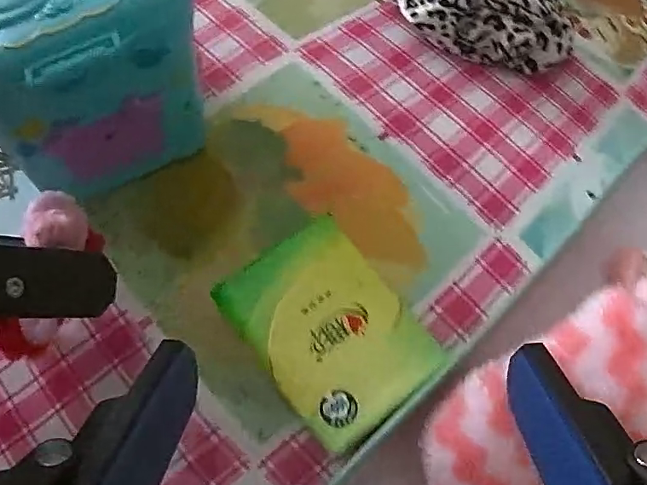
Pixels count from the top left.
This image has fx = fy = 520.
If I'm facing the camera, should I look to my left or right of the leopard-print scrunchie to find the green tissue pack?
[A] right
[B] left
A
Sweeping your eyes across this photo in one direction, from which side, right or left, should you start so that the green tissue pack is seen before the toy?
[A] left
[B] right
B
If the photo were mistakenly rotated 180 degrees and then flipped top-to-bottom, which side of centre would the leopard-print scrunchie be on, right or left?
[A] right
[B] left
B
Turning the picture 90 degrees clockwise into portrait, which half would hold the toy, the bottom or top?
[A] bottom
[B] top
B
